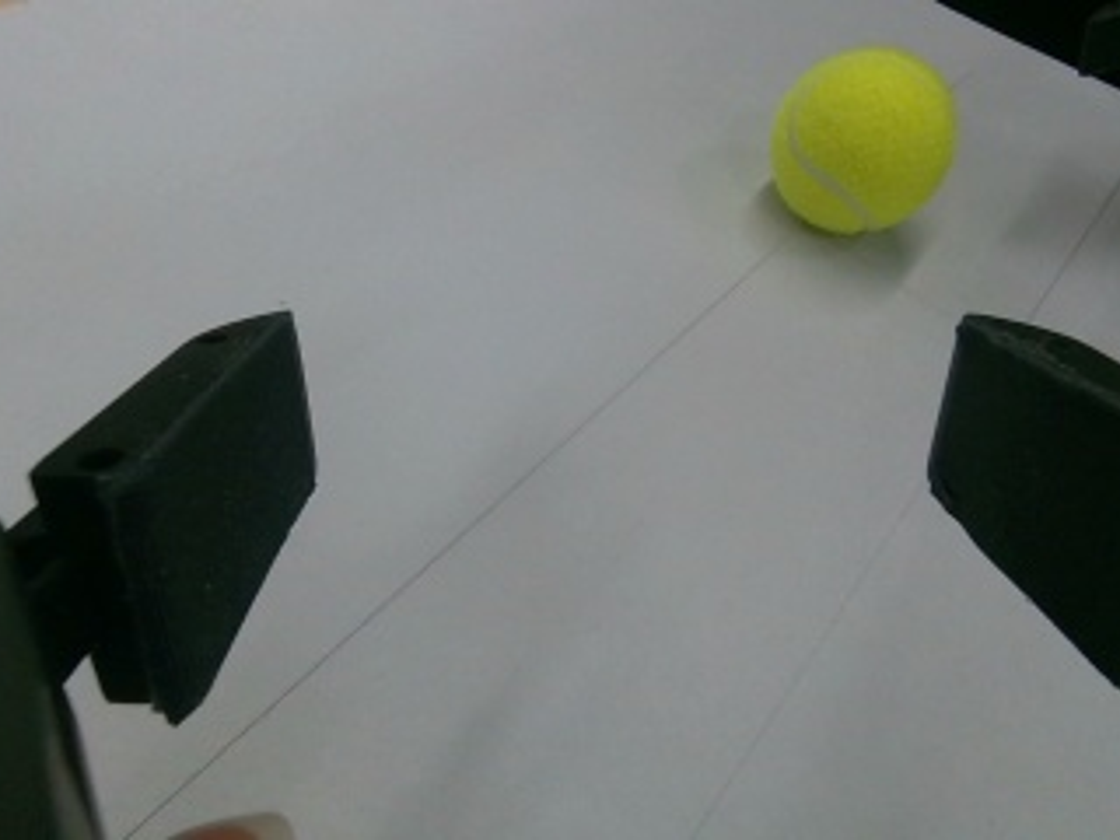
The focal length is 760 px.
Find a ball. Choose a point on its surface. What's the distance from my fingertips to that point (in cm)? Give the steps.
Where the fingertips would meet: at (607, 387), depth ≈ 10.8 cm
Ball: at (862, 138), depth ≈ 26.3 cm
Ahead = object depth - fingertip depth = 26.3 - 10.8 = 15.5 cm
Right of the fingertips ≈ 9.6 cm
Down from the fingertips ≈ -9.4 cm
Total distance = √(ahead² + right² + down²) = √(15.5² + 9.6² + (-9.4)²) = 20.5 cm
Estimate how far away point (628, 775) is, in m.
0.180
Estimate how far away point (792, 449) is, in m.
0.244
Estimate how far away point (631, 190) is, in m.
0.305
